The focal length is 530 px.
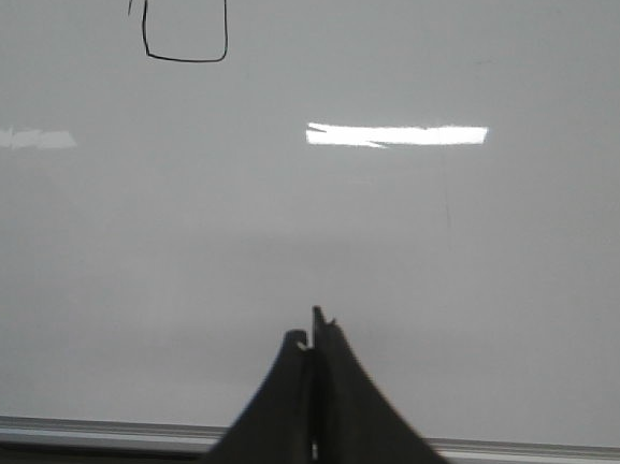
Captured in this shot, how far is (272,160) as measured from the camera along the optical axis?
346 mm

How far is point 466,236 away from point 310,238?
0.328 ft

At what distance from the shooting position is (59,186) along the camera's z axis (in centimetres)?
36.1

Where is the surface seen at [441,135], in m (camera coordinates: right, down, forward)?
(0.083, -0.061, 0.335)

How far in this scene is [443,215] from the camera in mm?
338

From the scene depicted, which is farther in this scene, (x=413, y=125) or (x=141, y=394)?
(x=141, y=394)

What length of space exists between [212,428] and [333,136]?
21.2 centimetres

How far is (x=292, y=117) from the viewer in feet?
1.124

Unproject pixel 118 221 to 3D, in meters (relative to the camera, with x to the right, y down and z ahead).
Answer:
(-0.130, -0.007, 0.359)

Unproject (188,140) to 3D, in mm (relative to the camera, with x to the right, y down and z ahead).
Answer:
(-81, -61, 350)

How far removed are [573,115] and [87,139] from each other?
0.313 meters

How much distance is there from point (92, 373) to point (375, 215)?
0.222 metres

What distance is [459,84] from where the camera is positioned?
1.091ft

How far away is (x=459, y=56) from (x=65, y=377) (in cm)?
34.0

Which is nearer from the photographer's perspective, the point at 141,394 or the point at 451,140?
the point at 451,140

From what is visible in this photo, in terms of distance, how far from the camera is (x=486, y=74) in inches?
13.04

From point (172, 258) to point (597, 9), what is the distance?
1.019 feet

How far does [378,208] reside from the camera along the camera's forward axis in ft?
1.120

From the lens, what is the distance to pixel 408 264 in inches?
13.48

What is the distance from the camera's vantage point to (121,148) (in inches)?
13.97

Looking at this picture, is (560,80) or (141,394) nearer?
(560,80)
